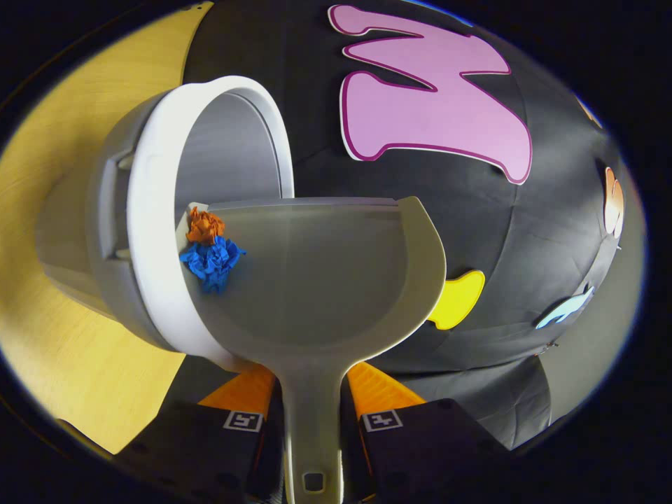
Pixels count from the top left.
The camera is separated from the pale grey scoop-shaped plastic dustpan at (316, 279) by 6.0 inches.
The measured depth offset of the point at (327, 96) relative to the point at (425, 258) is 3.2 inches.
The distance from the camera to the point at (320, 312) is 5.6 inches.
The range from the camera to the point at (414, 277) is 6.0 inches.
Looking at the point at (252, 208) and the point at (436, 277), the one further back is the point at (252, 208).
